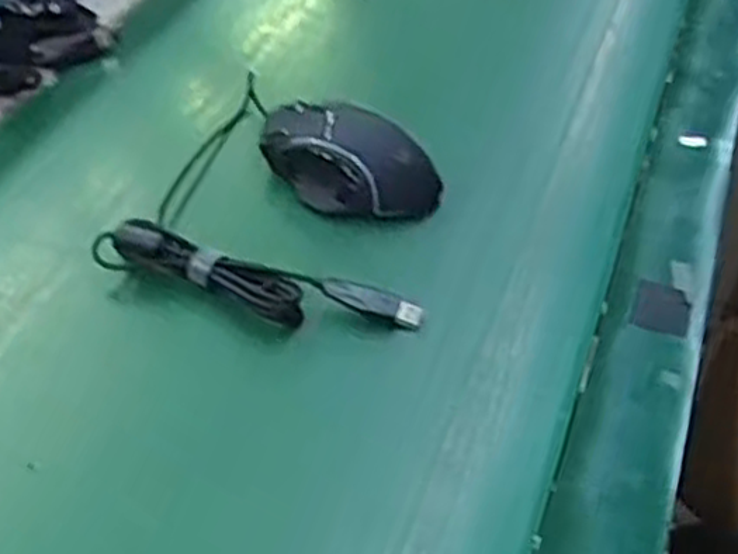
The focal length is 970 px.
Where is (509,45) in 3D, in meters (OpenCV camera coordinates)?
(0.163, -0.269, 1.125)

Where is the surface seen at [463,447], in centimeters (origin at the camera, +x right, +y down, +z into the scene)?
(4.3, 7.8, 44.2)

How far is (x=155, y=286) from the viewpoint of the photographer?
50.6 centimetres

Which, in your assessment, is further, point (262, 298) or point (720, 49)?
point (720, 49)

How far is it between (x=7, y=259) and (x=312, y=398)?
19.1cm

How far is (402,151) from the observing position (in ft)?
1.78

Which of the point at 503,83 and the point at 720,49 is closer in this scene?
the point at 720,49

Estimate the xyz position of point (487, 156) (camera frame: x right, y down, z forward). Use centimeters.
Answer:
(16.7, -17.0, 137.1)

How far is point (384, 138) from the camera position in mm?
541

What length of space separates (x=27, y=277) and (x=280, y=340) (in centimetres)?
14.6

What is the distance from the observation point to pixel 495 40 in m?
1.12

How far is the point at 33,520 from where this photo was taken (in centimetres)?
42.2

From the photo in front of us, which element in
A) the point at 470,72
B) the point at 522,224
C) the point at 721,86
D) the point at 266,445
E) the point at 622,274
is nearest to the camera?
the point at 266,445

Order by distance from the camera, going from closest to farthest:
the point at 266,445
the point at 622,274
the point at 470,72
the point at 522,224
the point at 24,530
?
the point at 24,530 → the point at 266,445 → the point at 622,274 → the point at 470,72 → the point at 522,224

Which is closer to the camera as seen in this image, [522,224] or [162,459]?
[162,459]

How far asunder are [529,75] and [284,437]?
820mm

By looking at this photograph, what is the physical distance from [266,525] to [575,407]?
152mm

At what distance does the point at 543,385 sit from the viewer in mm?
456

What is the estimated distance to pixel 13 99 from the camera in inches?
24.76

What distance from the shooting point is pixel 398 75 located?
4.096 ft

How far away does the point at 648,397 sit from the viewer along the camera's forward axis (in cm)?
45.7

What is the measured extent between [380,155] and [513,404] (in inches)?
6.45

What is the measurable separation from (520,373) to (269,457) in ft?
0.41
